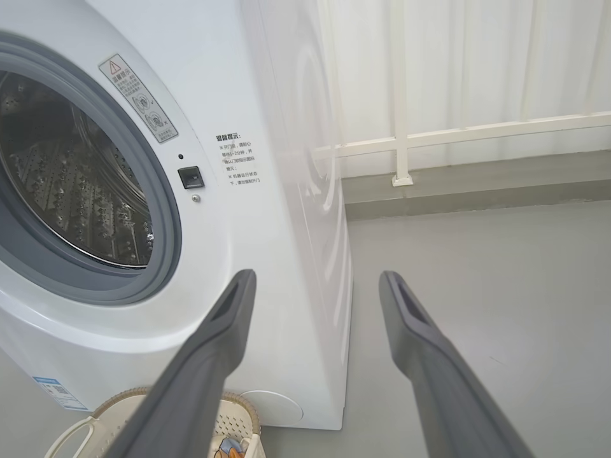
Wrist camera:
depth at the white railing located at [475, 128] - 111 cm.
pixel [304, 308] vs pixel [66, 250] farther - Pixel [66, 250].
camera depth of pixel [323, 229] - 46 cm.
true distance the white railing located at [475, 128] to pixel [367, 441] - 105 cm.
